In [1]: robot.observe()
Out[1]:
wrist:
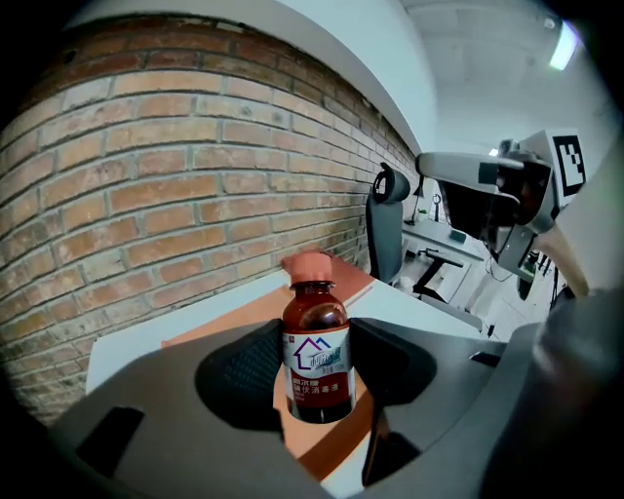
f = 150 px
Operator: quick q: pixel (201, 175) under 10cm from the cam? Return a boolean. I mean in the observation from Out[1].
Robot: false
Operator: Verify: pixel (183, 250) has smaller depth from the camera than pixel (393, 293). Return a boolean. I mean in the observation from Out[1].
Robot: true
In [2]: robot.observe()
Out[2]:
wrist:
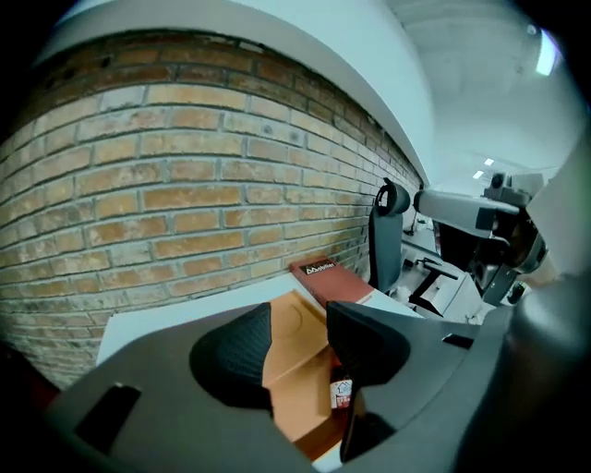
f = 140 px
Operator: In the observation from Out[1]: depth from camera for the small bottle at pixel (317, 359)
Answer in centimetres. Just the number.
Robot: 6.8
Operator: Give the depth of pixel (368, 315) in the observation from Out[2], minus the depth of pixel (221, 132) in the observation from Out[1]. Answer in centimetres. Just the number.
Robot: -16.8
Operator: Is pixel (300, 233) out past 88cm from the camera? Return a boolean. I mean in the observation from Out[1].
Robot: false
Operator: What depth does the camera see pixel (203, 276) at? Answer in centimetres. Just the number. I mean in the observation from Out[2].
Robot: 32.6
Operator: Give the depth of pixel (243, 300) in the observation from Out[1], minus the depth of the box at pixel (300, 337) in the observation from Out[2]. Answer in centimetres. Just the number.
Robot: 14.2
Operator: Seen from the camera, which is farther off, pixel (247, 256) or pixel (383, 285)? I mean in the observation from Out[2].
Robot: pixel (383, 285)
